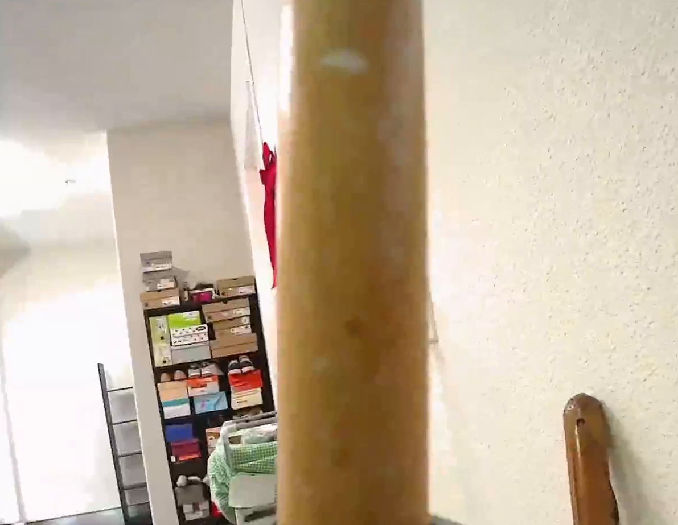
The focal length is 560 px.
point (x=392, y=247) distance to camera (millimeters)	88
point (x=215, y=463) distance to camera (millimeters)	1156
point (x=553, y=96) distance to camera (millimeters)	460
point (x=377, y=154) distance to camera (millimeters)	91
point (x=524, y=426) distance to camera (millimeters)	538
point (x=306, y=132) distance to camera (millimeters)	92
